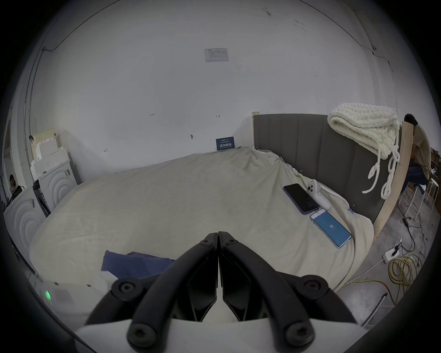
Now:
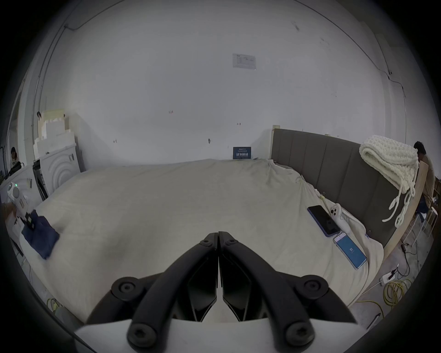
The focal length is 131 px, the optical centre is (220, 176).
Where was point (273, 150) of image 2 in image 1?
[255, 136]
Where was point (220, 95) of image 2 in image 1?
[196, 91]
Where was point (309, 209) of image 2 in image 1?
[284, 188]
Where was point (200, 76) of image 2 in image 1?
[174, 76]
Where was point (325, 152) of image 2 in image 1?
[298, 130]
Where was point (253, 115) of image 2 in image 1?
[231, 105]
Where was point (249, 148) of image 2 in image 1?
[232, 138]
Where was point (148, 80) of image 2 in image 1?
[127, 89]
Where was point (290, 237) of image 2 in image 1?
[261, 216]
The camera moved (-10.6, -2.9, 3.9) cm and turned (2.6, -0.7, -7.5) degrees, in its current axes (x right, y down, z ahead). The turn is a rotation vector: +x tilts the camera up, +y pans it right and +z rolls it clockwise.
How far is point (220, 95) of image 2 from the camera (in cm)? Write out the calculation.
In image 1: (196, 91)
Lens distortion: too large to triangulate
Estimated depth ≈ 100.1 cm
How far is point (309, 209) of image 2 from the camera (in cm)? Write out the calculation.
In image 1: (284, 188)
Lens distortion: too large to triangulate
Estimated depth ≈ 44.7 cm
